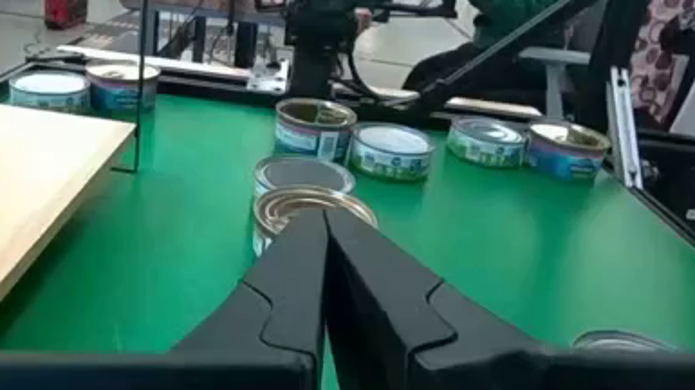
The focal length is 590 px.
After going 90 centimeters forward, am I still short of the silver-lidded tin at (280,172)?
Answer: no
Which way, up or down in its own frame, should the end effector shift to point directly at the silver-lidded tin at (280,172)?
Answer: down
